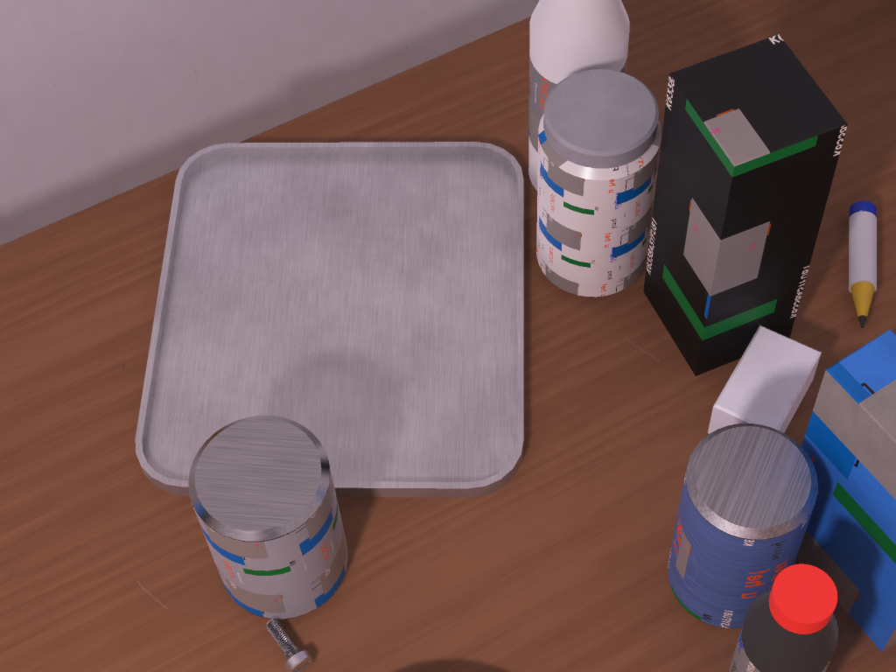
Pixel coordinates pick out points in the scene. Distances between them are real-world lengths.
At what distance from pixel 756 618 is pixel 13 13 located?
735 millimetres

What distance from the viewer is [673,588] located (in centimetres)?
86.4

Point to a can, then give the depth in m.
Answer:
[738,520], 0.761 m

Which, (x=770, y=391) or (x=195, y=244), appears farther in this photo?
(x=195, y=244)

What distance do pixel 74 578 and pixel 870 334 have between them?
505 millimetres

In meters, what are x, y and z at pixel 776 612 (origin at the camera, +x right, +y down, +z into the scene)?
(0.154, 0.129, 0.721)

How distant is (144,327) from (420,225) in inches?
7.52

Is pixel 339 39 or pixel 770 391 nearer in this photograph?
pixel 770 391

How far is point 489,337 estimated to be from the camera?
96.7 cm

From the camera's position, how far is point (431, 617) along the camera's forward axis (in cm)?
87.0

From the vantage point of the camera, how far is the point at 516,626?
865mm

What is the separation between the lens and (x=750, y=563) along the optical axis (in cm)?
78.3

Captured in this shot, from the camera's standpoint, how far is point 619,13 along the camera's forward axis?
0.906 metres

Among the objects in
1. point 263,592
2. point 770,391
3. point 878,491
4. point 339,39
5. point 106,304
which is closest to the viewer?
point 878,491

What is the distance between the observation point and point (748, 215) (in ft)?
2.698

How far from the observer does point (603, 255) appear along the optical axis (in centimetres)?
94.0

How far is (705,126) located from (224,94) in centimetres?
64.1

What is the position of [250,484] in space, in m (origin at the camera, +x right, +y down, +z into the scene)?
(-0.102, 0.077, 0.796)
